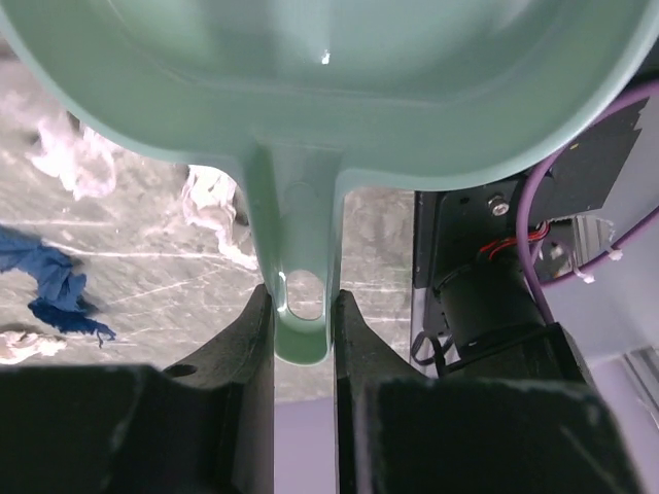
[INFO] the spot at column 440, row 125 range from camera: 0.109 metres.
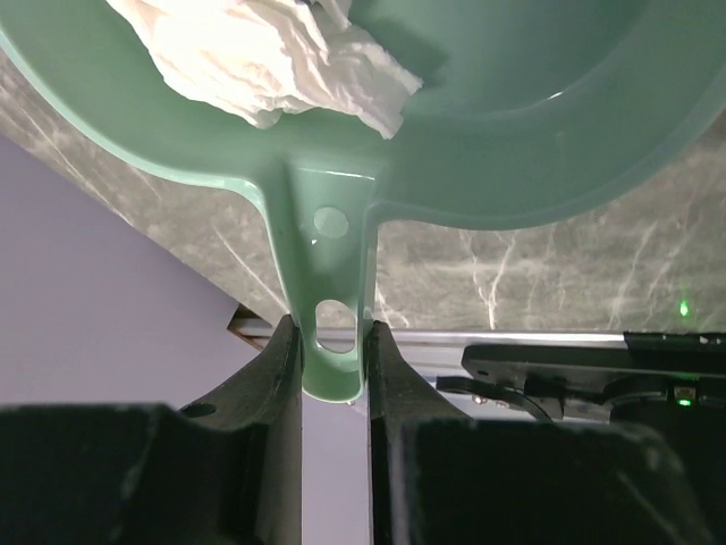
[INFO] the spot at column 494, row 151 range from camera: 0.104 metres.
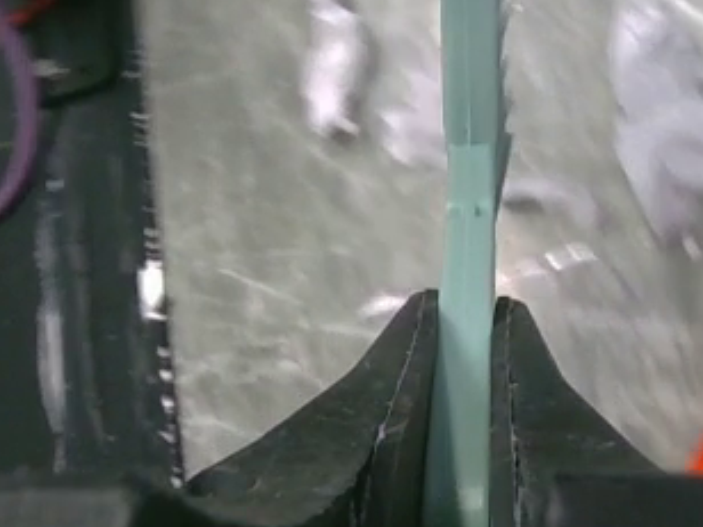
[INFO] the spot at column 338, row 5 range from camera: 0.449 metres.
